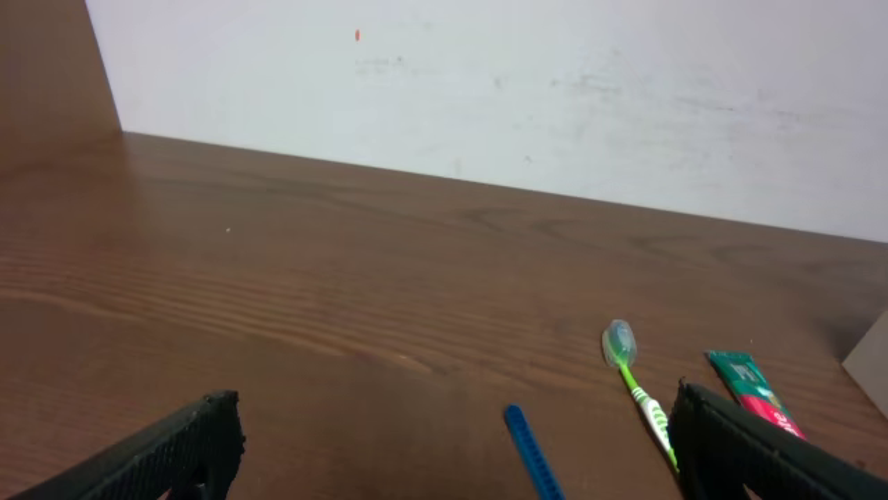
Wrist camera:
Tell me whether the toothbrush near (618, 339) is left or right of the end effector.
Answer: Right
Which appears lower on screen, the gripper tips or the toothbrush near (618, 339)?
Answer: The gripper tips
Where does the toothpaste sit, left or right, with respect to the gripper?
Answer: Right
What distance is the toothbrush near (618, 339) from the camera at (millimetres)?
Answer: 343 millimeters
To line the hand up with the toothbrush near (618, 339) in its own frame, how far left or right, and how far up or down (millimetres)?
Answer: Right 130 millimeters, down 139 millimeters
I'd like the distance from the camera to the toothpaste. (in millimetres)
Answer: 341 millimeters
